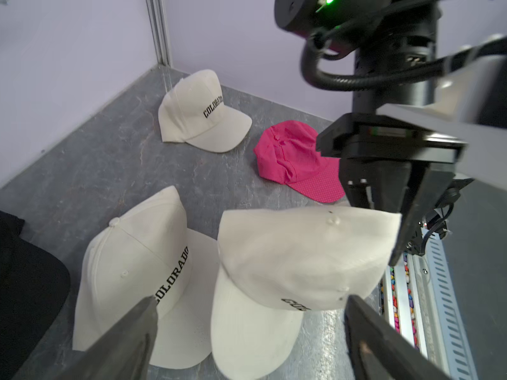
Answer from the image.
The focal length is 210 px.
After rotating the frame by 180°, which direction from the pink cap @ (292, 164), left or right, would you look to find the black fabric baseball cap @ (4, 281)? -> right
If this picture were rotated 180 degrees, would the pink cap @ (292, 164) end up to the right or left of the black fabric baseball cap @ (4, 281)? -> left
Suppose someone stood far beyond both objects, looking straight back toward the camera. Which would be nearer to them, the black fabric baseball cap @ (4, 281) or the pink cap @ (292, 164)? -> the pink cap
